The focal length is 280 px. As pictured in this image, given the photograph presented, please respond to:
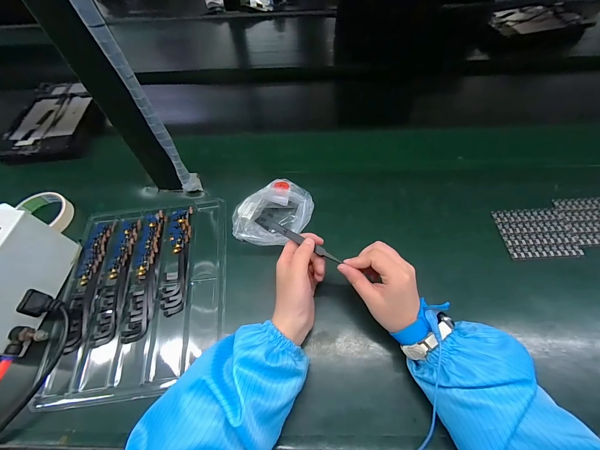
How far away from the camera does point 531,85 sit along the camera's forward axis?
1310 millimetres

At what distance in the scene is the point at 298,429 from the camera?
0.310 meters

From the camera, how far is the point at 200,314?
1.247ft

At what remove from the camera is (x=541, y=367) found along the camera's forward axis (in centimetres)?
32.9

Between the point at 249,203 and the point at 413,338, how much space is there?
27.6 cm

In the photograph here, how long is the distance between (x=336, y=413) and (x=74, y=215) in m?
0.504

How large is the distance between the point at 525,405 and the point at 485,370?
4.0 centimetres

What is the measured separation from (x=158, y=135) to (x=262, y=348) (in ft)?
1.034

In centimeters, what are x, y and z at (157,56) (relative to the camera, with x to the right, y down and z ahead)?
(-57.0, -67.6, 112.4)

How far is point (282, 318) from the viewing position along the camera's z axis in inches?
12.01

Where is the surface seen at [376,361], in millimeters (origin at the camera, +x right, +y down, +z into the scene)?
(93, 165, 338)

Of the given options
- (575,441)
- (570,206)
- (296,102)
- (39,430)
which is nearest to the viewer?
(575,441)

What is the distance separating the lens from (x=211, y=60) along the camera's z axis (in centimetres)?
124.4

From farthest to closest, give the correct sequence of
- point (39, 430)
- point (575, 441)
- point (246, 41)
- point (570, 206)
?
point (246, 41) > point (570, 206) > point (39, 430) > point (575, 441)

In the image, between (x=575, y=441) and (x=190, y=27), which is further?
(x=190, y=27)

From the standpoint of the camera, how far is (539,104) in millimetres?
1340

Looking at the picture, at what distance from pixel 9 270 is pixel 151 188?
0.688 feet

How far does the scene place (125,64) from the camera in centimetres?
31.2

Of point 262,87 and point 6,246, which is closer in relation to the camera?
point 6,246

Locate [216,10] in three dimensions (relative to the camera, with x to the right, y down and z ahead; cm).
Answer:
(-25.6, -65.7, 85.7)

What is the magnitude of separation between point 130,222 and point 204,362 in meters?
0.280

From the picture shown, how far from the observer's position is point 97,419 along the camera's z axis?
12.51 inches

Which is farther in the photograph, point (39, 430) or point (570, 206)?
point (570, 206)
